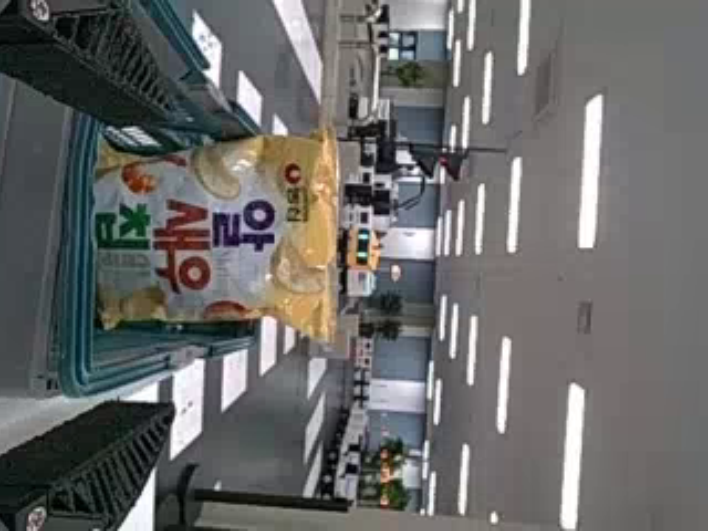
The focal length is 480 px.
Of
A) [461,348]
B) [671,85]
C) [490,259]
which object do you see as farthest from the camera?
[461,348]

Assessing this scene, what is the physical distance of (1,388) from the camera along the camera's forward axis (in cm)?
18.6

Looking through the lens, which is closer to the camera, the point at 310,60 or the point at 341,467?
the point at 310,60

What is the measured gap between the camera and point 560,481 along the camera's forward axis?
424.4cm

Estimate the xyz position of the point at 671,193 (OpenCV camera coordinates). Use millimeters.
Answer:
(1918, -435, 2873)

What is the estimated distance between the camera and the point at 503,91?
742.6 cm

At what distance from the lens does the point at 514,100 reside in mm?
6783

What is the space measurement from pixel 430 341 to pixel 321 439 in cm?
558.4

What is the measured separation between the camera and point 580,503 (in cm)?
380.9

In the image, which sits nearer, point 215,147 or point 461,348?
point 215,147

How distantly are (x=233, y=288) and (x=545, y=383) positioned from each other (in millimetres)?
5022

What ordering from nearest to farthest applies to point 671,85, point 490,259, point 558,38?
point 671,85, point 558,38, point 490,259

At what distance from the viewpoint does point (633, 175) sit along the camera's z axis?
332.3cm

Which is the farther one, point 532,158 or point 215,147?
point 532,158

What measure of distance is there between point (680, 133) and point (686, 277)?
2.849ft

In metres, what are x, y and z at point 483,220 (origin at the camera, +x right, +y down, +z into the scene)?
(2.269, -0.796, 8.417)

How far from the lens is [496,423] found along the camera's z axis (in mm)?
6637

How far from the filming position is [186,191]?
0.402 m

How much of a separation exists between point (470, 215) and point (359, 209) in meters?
2.235

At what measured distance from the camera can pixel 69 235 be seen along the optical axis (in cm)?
19.2

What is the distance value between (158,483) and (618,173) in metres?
3.625

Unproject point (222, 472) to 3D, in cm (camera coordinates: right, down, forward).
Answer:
(-88.7, 139.7, 322.7)

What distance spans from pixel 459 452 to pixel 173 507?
7.623 metres
